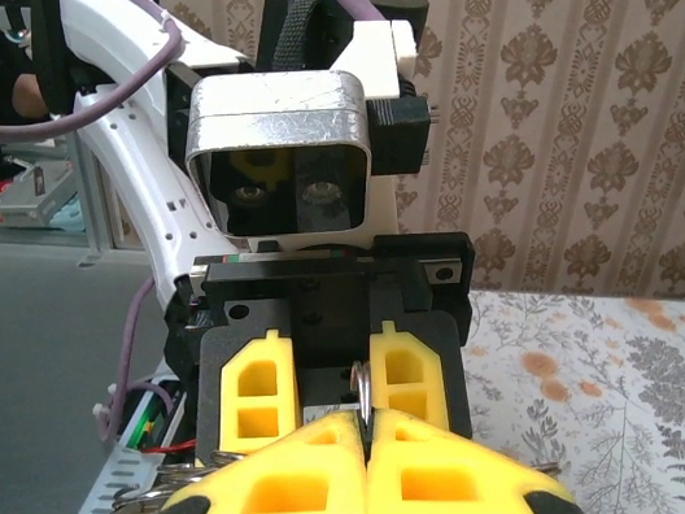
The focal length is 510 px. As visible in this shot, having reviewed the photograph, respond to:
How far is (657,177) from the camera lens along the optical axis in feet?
2.193

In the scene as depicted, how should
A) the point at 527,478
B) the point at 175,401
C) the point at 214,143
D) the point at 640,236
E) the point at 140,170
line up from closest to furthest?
the point at 527,478 < the point at 214,143 < the point at 140,170 < the point at 175,401 < the point at 640,236

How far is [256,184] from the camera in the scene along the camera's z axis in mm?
125

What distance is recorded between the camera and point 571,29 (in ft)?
1.927

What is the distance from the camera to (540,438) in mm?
459

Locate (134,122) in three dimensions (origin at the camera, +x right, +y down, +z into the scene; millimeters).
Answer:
(-174, -112, 424)

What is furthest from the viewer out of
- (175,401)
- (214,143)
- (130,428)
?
(175,401)

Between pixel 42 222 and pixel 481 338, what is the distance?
0.657m

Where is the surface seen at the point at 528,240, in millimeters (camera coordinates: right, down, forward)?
(271, -24, 727)

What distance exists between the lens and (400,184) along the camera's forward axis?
2.294 feet

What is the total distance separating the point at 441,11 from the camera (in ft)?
1.927

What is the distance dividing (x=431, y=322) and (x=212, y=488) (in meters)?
0.092

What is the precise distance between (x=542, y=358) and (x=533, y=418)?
0.096 metres

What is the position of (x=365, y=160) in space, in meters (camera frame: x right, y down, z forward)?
(0.005, -0.023, 0.118)

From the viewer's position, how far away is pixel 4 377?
0.508 meters

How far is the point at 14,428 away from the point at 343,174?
18.55 inches

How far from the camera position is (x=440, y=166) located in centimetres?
68.1

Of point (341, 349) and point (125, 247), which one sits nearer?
point (341, 349)

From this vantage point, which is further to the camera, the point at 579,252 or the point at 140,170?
the point at 579,252

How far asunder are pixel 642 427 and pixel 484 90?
41.8 cm

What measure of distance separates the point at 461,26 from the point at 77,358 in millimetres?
569

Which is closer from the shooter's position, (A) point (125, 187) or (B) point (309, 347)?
(B) point (309, 347)

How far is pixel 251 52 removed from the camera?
2.049ft
